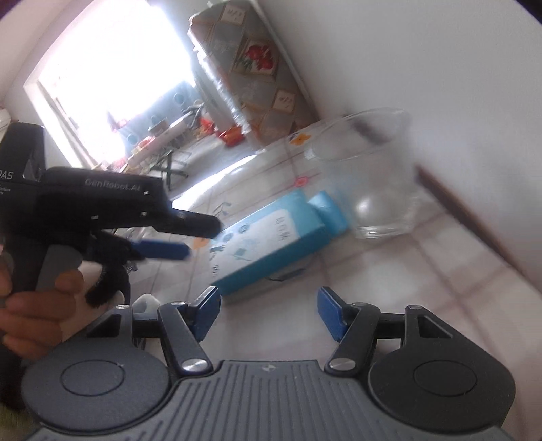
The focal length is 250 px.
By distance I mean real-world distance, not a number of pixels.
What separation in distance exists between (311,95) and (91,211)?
63.8cm

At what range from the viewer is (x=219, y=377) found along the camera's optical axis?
53 millimetres

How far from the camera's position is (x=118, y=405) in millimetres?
38

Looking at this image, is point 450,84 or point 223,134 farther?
point 223,134

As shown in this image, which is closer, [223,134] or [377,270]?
[377,270]

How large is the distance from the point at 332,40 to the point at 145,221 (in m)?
0.321

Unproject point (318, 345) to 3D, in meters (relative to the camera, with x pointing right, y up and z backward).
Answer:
(0.029, -0.067, -0.139)

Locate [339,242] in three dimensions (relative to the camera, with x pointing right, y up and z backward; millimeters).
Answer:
(56, -8, -198)

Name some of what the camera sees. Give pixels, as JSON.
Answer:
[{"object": "clear glass", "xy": [369, 190]}]

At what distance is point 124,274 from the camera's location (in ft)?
0.811

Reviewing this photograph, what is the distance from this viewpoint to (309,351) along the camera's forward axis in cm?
13.9

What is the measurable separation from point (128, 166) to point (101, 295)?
272.4 centimetres

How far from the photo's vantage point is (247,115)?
0.678 meters

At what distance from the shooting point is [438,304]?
0.367 ft

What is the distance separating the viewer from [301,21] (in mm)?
318

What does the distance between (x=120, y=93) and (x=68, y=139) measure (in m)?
1.037

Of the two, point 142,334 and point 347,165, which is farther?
point 347,165

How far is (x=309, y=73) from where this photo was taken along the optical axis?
49.3 cm
